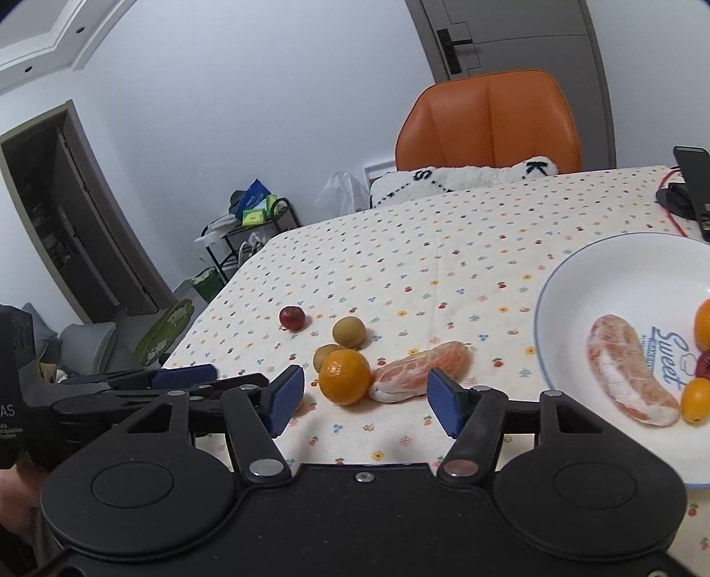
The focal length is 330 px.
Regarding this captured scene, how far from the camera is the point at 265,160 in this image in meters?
1.782

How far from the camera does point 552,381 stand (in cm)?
14.2

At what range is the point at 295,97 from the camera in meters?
1.517

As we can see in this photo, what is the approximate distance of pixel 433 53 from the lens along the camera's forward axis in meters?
1.227

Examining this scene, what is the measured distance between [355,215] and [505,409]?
1.564ft

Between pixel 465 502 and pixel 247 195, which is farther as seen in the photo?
pixel 247 195

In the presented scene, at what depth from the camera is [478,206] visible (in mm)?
411

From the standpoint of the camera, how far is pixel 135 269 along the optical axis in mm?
2299

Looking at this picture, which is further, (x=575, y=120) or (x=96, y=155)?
(x=96, y=155)

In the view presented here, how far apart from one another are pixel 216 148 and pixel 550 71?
1.927 m

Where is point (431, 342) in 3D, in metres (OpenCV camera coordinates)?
(0.050, 0.037, 0.250)

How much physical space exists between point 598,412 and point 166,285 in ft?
9.665

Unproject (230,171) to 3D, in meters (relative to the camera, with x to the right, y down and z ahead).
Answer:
(-0.852, -0.773, 1.866)

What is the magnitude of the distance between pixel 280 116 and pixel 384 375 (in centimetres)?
178.9

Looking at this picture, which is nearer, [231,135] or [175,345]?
[231,135]

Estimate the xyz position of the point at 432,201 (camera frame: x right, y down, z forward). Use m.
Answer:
(0.100, -0.138, 0.474)

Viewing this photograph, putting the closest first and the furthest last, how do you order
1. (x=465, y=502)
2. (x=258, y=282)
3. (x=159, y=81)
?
1. (x=465, y=502)
2. (x=258, y=282)
3. (x=159, y=81)

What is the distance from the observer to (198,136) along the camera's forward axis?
68.62 inches

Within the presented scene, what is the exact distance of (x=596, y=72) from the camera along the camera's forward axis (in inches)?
40.63

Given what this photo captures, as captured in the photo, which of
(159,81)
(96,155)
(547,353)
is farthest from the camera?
(96,155)

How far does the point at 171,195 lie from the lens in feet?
6.788

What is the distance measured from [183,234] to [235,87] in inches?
48.53

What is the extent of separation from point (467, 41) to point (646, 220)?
141.4cm
